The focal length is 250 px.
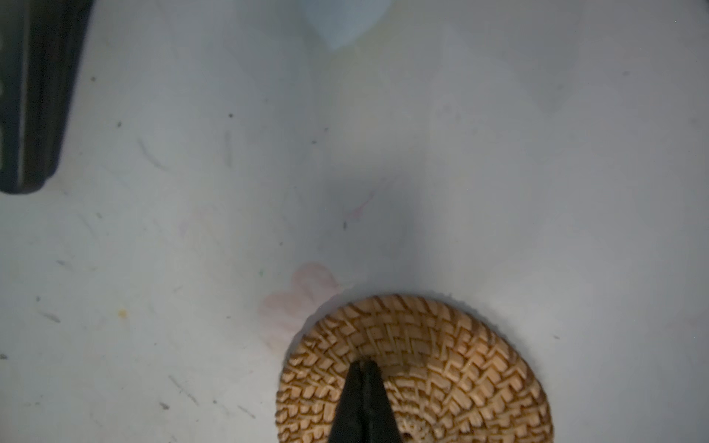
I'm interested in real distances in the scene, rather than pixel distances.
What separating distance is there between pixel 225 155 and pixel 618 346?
157mm

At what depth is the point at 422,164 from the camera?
0.09 meters

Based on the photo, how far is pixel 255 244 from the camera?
0.325 feet

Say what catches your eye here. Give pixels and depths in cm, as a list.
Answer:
- rattan coaster (453,357): 9.1 cm

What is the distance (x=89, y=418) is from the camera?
5.02 inches

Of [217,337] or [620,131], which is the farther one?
[217,337]

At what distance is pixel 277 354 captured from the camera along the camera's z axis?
0.350 ft

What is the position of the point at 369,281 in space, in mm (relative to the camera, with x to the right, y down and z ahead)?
(4, 18, 96)

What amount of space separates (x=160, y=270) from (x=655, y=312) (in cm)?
18.8

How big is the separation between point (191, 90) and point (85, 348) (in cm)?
12.6

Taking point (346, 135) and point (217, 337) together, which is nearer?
point (346, 135)

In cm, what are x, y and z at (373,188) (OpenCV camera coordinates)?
(0.5, -1.4, 9.0)

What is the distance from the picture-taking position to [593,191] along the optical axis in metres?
0.08

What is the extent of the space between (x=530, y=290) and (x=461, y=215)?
0.04 metres

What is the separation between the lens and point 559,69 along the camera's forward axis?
0.08 meters

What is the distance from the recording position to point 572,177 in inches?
3.20

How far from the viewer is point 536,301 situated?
0.09 m
